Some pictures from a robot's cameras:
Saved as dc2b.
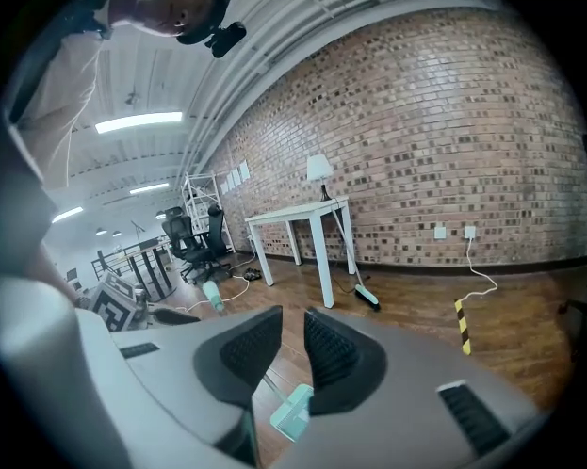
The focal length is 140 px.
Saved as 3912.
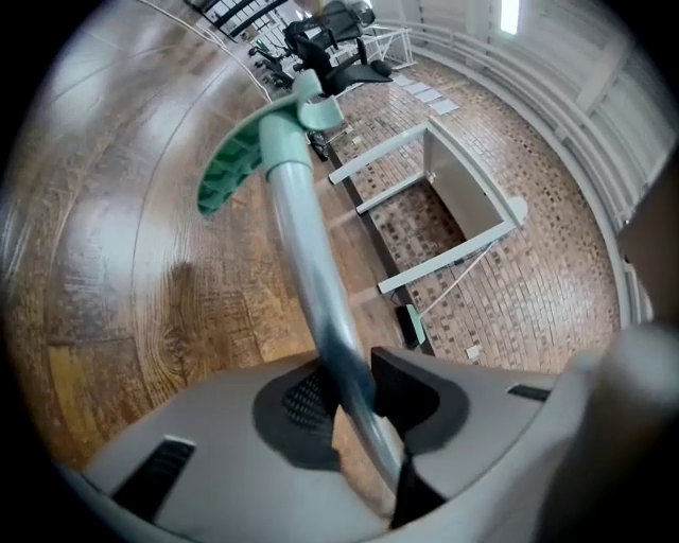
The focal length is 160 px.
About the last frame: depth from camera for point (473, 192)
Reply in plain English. The camera sees point (473, 192) at a depth of 0.70 m.
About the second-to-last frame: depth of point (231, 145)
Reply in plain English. The scene depth at point (231, 145) is 2.05 m.
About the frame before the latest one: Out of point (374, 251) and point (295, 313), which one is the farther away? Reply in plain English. Between point (374, 251) and point (295, 313), the greater distance from the camera belongs to point (374, 251).
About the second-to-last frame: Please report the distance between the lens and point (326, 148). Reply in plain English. The distance from the camera to point (326, 148) is 1.17 m.
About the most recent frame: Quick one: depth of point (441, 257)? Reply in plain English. The picture puts point (441, 257) at a depth of 0.64 m.
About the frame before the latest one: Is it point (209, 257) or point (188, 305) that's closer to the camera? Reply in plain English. When point (209, 257) and point (188, 305) are compared by distance to the camera, the closer is point (188, 305).
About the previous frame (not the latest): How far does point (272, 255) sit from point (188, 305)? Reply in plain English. Taking depth into account, point (188, 305) and point (272, 255) are 1.32 m apart.
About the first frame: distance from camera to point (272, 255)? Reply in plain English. Along the camera's viewing axis, point (272, 255) is 2.18 m out.
